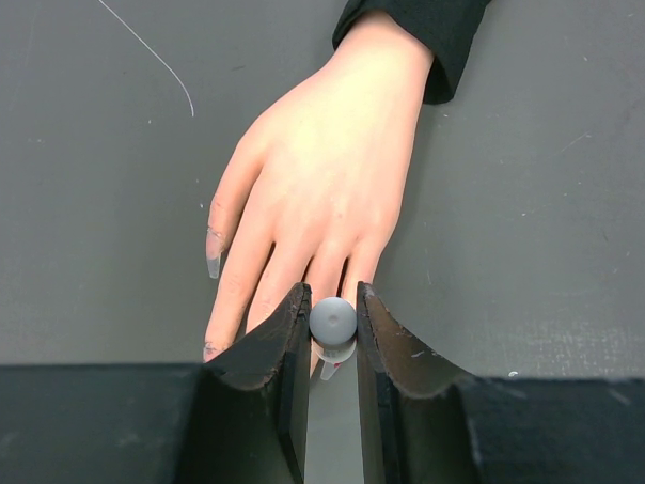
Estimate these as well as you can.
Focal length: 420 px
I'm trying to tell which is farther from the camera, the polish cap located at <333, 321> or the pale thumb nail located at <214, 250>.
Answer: The pale thumb nail
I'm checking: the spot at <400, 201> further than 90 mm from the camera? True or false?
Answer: True
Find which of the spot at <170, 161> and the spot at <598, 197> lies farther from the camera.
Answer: The spot at <170, 161>
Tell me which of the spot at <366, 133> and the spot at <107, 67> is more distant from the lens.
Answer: The spot at <107, 67>
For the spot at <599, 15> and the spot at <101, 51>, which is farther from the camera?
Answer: The spot at <101, 51>
